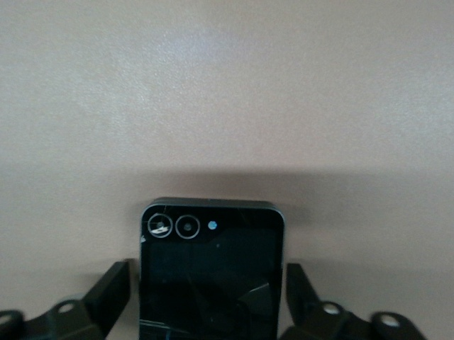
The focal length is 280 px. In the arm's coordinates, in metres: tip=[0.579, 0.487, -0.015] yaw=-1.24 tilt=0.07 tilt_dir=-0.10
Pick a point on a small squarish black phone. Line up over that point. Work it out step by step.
Small squarish black phone: at (213, 248)
Going straight down, the gripper lands at: (210, 270)
Error right in the image ≈ 0.002 m
Error up in the image ≈ 0.022 m
Image right, in the arm's axes = (cos(yaw), sin(yaw)) = (cos(-1.24), sin(-1.24)) = (0.325, -0.946)
Image up, in the arm's axes = (-sin(yaw), cos(yaw)) = (0.946, 0.325)
Move = error right × image right + error up × image up = 0.002 × (0.325, -0.946) + 0.022 × (0.946, 0.325) = (0.021, 0.005) m
New position = tip + move = (0.579, 0.487) + (0.021, 0.005) = (0.600, 0.492) m
Length of the move = √(0.021² + 0.005²) = 0.022 m
Lined up before moving (within 0.02 m)? 0.022 ≥ 0.02, so no
